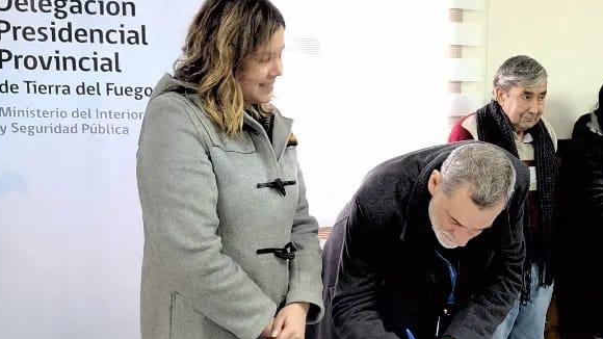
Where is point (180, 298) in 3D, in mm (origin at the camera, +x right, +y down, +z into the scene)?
(-261, 285, 2146)

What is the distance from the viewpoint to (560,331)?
3.81m

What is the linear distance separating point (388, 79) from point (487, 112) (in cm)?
41

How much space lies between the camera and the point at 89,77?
108 inches

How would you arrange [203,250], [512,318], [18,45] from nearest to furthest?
[203,250], [18,45], [512,318]

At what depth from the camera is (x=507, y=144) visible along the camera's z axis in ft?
11.0

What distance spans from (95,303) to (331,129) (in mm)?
1140

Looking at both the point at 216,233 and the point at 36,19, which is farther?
the point at 36,19

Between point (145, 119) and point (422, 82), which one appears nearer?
point (145, 119)

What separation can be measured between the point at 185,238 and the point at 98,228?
77 cm

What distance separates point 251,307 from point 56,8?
1.09 meters

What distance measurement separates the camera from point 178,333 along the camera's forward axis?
7.06ft

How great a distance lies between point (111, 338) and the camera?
279cm

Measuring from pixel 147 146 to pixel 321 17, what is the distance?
1471mm

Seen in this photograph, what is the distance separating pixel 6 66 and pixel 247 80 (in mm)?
844

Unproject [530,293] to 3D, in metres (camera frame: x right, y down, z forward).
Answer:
(0.85, 0.46, 3.45)

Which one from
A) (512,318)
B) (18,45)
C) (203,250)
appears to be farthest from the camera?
(512,318)

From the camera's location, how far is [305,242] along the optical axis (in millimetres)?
2376

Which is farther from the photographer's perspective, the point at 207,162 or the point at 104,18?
the point at 104,18

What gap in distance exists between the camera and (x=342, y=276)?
7.82 feet

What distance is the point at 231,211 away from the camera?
218 cm

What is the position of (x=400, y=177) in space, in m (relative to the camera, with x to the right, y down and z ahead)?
(0.24, 0.02, 2.31)

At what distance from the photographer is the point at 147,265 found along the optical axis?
2.23 m
